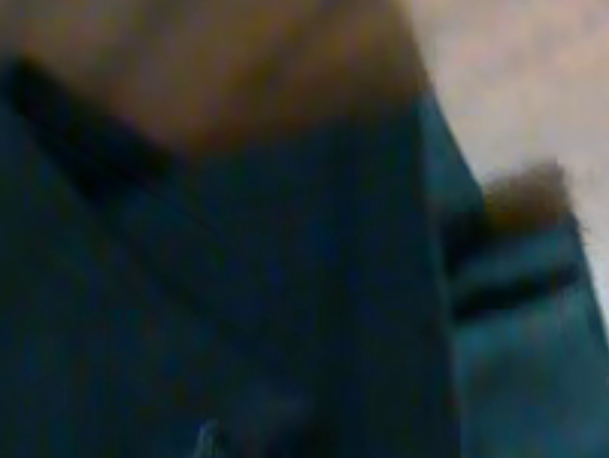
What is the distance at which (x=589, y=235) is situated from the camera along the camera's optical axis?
21.1 cm

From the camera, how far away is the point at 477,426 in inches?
8.38

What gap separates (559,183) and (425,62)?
0.04 m

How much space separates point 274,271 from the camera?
0.20 metres

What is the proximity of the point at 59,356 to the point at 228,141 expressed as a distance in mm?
56

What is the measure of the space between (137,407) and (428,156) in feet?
0.25

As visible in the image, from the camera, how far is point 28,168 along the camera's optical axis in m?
0.19

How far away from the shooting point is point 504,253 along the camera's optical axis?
0.684 ft

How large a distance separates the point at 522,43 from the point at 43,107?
0.316ft

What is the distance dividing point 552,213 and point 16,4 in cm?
11.7

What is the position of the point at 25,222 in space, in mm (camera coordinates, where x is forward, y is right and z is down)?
(194, -56, -1)

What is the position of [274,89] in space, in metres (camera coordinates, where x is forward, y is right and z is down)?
(0.200, -0.007, -0.028)

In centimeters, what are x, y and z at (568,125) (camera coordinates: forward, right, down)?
(20.4, 5.2, -2.0)

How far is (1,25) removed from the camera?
19.4 cm

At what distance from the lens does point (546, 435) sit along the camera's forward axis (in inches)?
8.56

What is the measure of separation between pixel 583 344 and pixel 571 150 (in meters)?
0.04

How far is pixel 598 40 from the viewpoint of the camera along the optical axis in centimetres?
19.8

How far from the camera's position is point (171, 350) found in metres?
0.20
